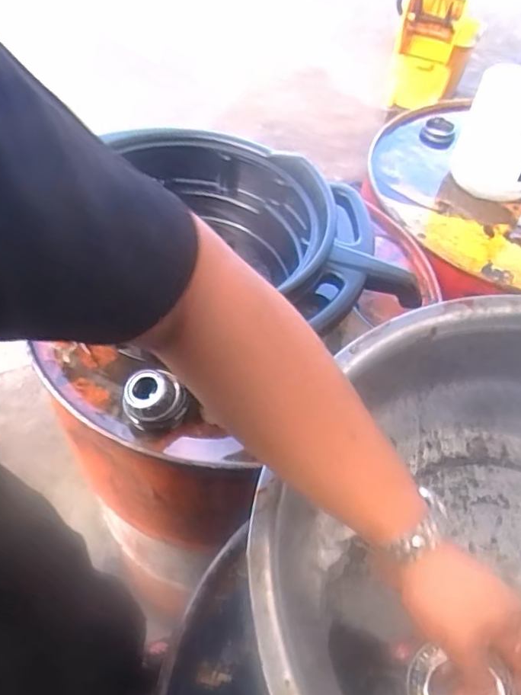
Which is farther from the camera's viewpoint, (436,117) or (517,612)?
(436,117)

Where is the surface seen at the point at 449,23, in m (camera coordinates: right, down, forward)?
(0.741, -1.259, 2.299)

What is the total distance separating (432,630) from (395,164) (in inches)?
33.77

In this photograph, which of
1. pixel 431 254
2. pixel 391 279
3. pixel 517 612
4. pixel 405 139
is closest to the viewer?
pixel 517 612

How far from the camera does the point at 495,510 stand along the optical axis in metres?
0.577

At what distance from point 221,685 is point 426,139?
95.5 cm

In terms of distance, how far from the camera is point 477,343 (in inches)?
22.20

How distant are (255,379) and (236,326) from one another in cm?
3.7

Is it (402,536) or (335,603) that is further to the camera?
(335,603)

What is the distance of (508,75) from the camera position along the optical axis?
37.36 inches

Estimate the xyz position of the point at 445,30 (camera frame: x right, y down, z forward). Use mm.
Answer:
(736, -1246, 2327)

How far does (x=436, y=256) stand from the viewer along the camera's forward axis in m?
0.850

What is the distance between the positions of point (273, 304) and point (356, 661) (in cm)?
36.1

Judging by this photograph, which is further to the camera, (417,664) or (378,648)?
(378,648)

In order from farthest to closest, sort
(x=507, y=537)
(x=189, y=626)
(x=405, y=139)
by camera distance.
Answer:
1. (x=405, y=139)
2. (x=507, y=537)
3. (x=189, y=626)

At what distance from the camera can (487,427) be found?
618 millimetres

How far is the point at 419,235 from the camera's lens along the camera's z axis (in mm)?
895

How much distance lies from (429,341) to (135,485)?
1.362 ft

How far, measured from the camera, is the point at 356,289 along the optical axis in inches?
25.18

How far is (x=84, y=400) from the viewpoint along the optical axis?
64.0 centimetres

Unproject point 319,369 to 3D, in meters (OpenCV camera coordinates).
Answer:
(0.039, 0.017, 0.356)

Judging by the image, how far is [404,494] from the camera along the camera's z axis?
35.0cm

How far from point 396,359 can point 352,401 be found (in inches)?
7.72
